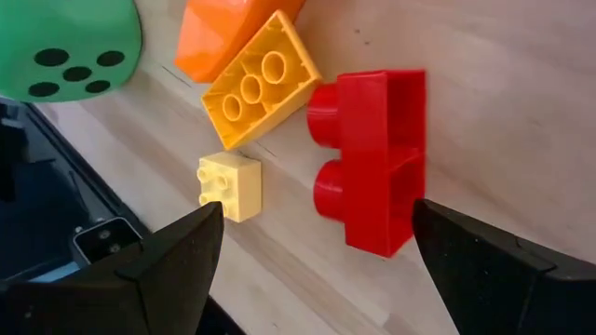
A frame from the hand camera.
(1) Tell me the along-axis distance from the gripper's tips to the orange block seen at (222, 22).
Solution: Around 1.7 inches
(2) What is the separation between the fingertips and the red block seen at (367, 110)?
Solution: Around 1.6 inches
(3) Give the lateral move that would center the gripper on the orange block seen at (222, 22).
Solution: 1.6 inches left
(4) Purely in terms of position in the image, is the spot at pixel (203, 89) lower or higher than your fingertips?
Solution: Higher
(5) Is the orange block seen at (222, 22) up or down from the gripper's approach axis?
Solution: Up
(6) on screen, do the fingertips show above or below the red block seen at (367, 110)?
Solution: Below
